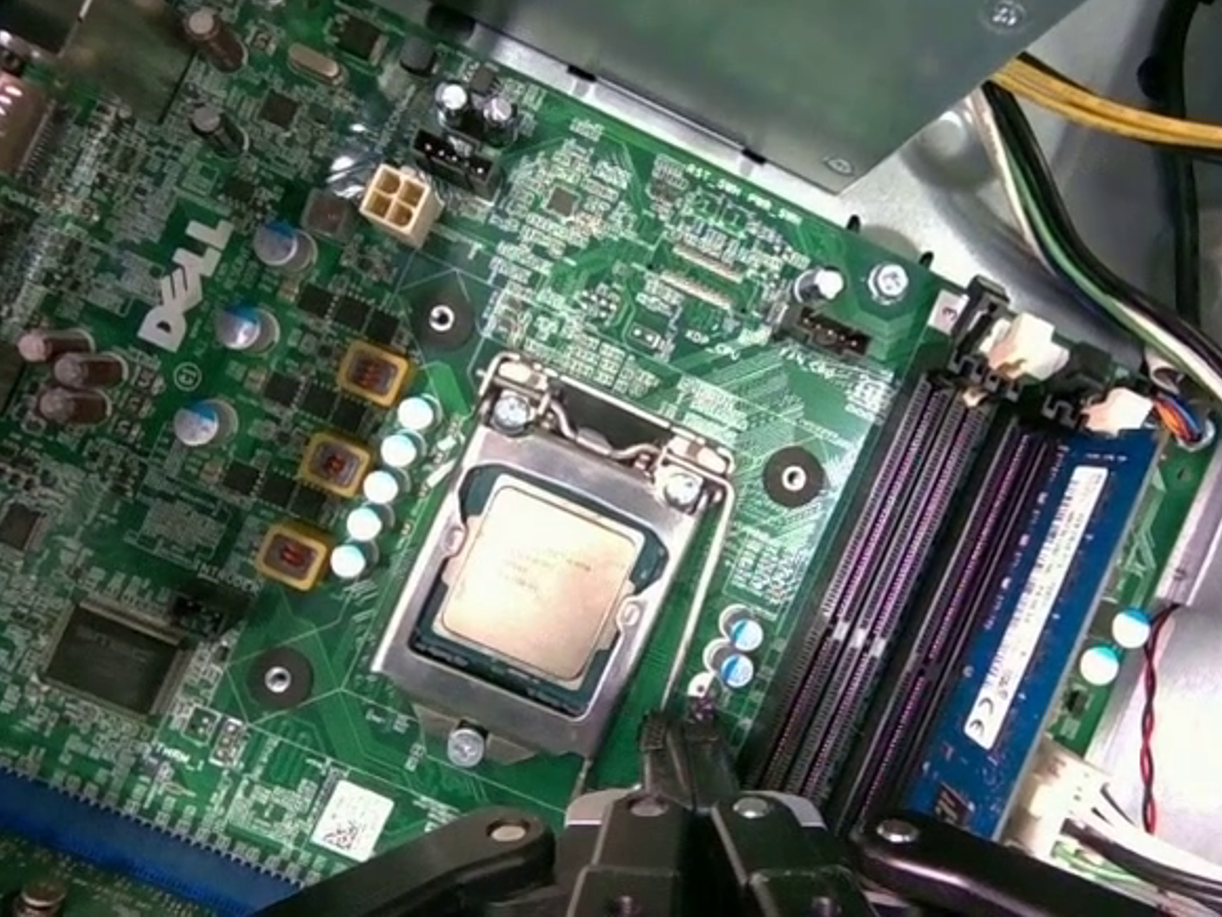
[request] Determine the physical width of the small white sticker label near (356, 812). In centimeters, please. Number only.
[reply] 1.1
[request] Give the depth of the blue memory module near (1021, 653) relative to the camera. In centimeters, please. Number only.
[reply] 14.6
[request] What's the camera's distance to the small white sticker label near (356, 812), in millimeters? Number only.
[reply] 159
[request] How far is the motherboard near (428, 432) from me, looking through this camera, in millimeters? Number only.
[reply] 158
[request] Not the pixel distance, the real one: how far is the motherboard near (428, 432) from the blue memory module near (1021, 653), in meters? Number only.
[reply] 0.115
